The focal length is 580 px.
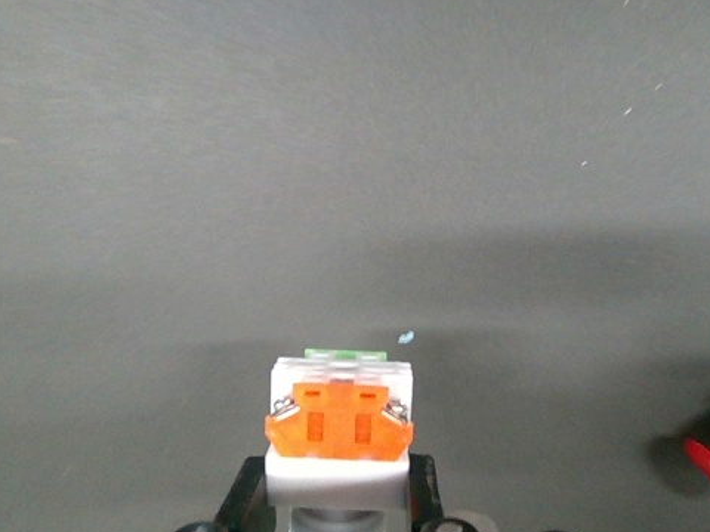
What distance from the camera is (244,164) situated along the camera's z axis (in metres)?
0.231

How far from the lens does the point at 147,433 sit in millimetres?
252

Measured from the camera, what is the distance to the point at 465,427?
24.7 centimetres

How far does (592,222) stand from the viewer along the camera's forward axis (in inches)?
9.05

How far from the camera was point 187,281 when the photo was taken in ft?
0.787

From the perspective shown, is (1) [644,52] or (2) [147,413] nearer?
(1) [644,52]

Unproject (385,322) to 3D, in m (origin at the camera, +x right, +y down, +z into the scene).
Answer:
(0.013, 0.024, 0.240)

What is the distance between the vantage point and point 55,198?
0.774 feet

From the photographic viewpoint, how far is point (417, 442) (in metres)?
0.249

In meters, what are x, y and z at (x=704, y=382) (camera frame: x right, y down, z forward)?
(0.152, 0.050, 0.239)

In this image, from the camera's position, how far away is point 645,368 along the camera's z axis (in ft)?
0.785

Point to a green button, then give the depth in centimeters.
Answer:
[339,432], 14.4 centimeters

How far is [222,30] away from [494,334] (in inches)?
6.36

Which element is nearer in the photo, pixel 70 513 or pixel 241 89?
pixel 241 89

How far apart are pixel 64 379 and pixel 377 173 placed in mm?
161

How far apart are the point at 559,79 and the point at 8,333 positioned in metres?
0.249

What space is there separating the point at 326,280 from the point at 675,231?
14.4cm
